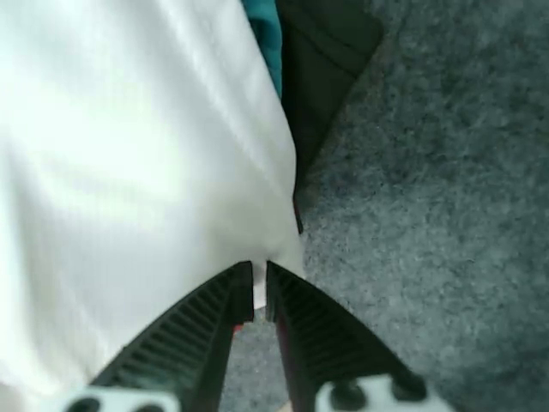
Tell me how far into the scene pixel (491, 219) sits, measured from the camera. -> 15.0 centimetres
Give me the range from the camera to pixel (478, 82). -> 13.6 centimetres
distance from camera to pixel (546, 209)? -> 14.8 centimetres
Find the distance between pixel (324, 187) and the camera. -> 15.0 centimetres
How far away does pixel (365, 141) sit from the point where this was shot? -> 14.4 centimetres
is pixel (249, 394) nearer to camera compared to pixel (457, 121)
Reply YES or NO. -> NO
